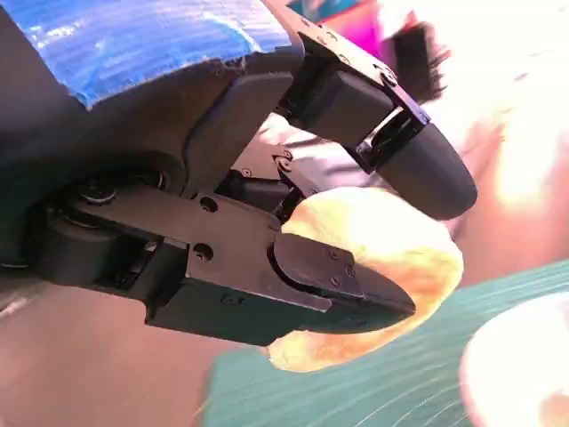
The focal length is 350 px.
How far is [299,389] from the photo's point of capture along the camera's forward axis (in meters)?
0.383

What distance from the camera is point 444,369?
1.169 feet

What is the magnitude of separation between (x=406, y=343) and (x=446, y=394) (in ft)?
0.252

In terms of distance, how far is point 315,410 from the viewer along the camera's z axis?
35.3cm

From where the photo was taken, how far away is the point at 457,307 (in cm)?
43.5

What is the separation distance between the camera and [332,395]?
0.364 meters

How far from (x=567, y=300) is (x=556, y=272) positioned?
205mm

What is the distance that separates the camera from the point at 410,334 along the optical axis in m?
0.414

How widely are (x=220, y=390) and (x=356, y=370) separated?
164mm

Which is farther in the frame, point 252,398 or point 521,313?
point 252,398

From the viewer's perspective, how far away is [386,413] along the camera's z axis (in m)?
0.329

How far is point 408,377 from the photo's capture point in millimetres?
359

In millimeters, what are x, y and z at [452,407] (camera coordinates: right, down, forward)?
(155, 176, 316)

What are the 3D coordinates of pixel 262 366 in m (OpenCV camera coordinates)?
(-0.026, 0.187, 0.431)

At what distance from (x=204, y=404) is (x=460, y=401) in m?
0.271
